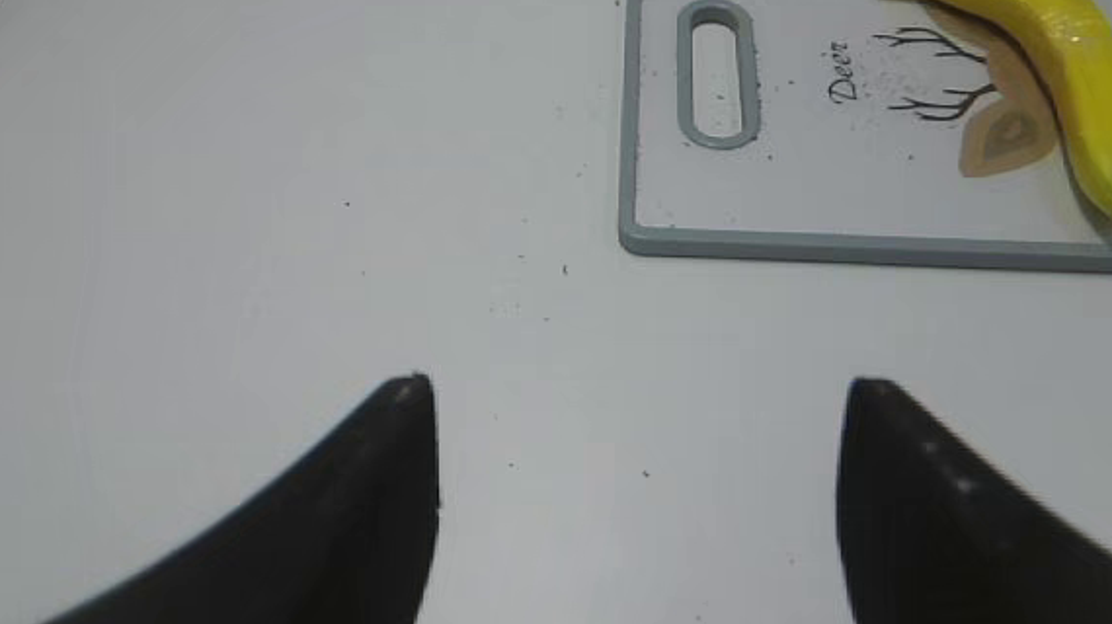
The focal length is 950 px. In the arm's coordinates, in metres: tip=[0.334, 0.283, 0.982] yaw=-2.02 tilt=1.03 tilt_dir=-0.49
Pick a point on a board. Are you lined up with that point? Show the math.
Board: pixel (769, 236)
Where the gripper would land if lowered straight down: below the picture
Offset right in the picture ≈ 0.078 m
Offset up in the picture ≈ 0.201 m
Picture right, in the arm's axes = (cos(yaw), sin(yaw)) = (cos(-2.02), sin(-2.02)) = (-0.434, -0.901)
Picture up, in the arm's axes = (-sin(yaw), cos(yaw)) = (0.901, -0.434)
Move = offset right × picture right + offset up × picture up = 0.078 × (-0.434, -0.901) + 0.201 × (0.901, -0.434) = (0.147, -0.158) m
New position = tip + move = (0.334, 0.283) + (0.147, -0.158) = (0.481, 0.125) m
Length of the move = √(0.147² + (-0.158)²) = 0.216 m
Lined up (within 0.02 m)? 0.216 ≥ 0.02, so no
